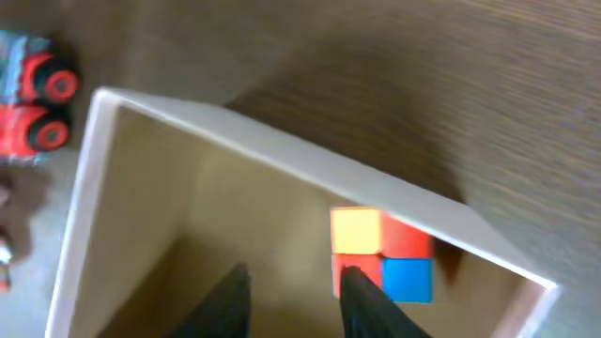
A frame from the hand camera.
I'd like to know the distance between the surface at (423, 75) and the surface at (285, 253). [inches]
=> approx. 6.1 in
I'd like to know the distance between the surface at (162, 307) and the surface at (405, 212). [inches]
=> approx. 9.3 in
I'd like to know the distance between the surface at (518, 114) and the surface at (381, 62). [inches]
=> approx. 3.4 in
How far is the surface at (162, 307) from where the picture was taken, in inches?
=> approx. 10.4 in
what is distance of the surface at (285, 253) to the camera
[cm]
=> approx. 22.8 cm
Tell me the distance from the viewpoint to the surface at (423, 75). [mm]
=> approx. 190 mm
